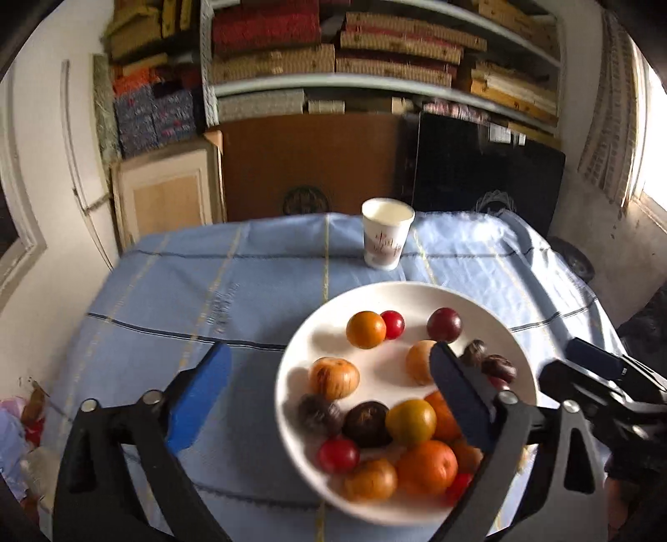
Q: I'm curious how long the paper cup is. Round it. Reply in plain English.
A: Taking its longest dimension, the paper cup measures about 0.10 m.
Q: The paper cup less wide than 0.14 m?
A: yes
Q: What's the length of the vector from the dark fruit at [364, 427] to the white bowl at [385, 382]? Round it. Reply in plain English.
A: The distance separating the dark fruit at [364, 427] and the white bowl at [385, 382] is roughly 0.06 m.
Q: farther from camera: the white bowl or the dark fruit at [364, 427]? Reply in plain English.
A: For the white bowl versus the dark fruit at [364, 427], the deeper object is the white bowl.
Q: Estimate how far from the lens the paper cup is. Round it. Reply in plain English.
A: Seen from the camera, the paper cup lies at a depth of 0.34 m.
